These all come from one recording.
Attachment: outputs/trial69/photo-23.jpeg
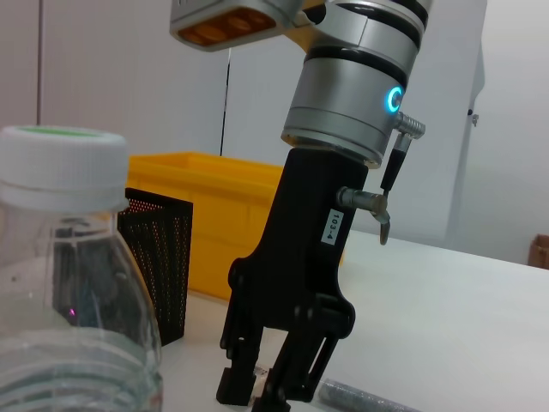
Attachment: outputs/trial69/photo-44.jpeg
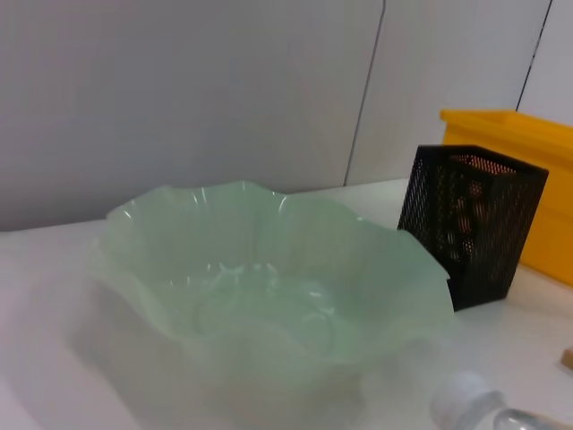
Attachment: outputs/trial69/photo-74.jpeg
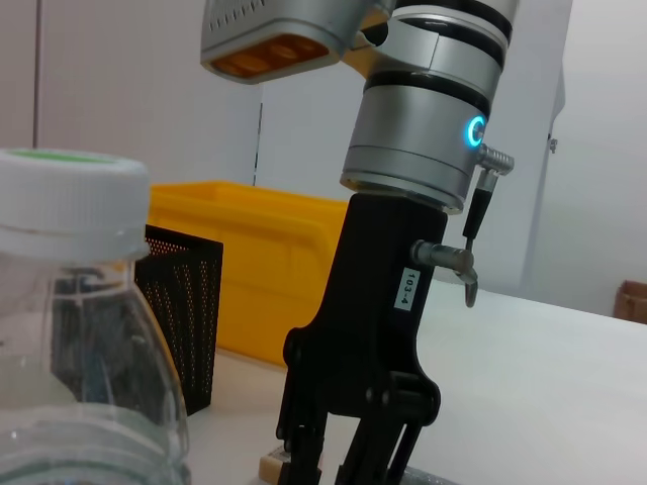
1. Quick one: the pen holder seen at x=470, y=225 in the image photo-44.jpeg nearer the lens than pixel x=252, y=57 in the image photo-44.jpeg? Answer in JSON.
{"estimate": true}
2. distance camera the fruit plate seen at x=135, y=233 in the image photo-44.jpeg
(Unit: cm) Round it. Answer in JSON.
{"estimate_cm": 35}
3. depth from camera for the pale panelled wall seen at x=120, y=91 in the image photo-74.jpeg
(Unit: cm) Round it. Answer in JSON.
{"estimate_cm": 64}
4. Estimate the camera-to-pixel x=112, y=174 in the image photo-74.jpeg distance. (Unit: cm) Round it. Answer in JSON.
{"estimate_cm": 12}
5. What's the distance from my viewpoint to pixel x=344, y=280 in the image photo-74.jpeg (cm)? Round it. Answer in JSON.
{"estimate_cm": 29}
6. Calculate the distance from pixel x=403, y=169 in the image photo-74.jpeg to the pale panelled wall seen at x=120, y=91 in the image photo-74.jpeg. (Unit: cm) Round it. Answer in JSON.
{"estimate_cm": 46}
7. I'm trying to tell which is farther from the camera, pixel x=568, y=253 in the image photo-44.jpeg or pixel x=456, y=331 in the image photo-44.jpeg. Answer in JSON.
{"estimate": "pixel x=568, y=253 in the image photo-44.jpeg"}
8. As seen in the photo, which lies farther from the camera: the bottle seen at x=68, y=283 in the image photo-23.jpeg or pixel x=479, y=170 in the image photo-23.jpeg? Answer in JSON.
{"estimate": "pixel x=479, y=170 in the image photo-23.jpeg"}
